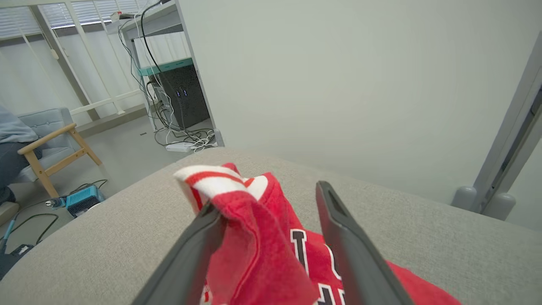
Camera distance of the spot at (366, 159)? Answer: Its depth is about 61.0 cm.
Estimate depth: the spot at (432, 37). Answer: About 39.1 cm.
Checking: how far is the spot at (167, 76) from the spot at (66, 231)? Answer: It's about 151.3 cm.
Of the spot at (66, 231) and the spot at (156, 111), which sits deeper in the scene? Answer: The more distant is the spot at (156, 111).
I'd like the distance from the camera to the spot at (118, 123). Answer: Depth: 227.0 cm.
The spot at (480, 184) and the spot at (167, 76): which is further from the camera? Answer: The spot at (167, 76) sits farther back.
